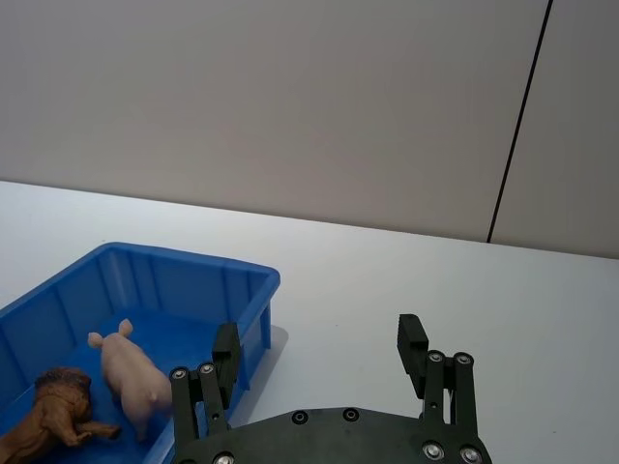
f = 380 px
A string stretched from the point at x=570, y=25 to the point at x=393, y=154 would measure 22.1 centimeters.
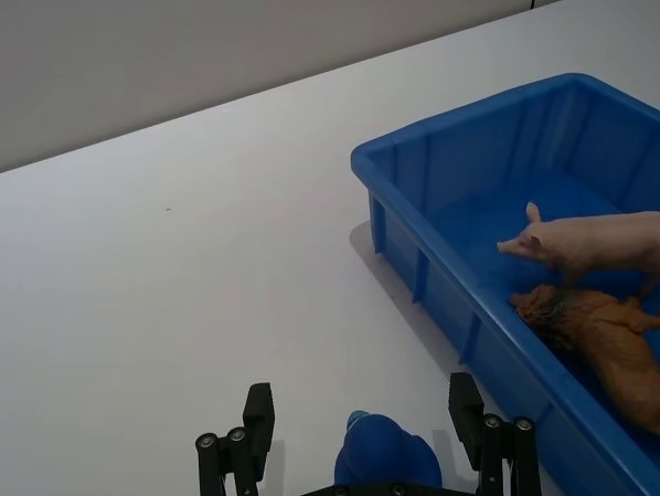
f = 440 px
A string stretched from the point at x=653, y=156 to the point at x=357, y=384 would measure 21.6 centimeters.
